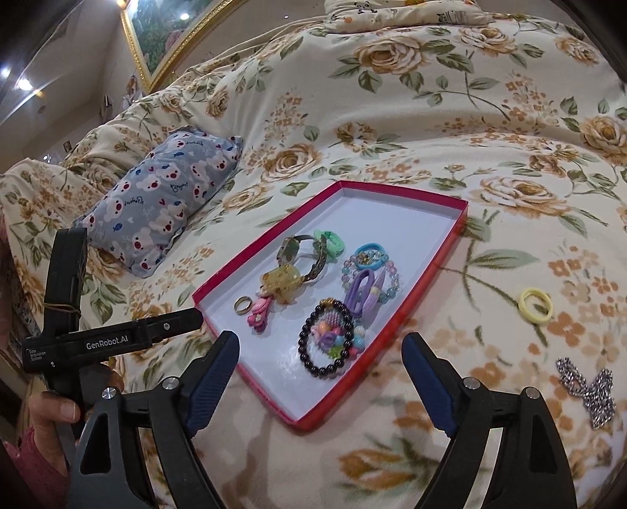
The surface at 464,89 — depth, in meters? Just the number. 0.350
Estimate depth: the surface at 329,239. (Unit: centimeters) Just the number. 29.9
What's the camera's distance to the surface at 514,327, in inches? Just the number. 5.5
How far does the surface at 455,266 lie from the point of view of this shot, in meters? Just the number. 0.214
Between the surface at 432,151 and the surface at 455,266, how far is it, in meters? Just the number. 0.330
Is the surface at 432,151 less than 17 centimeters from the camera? No
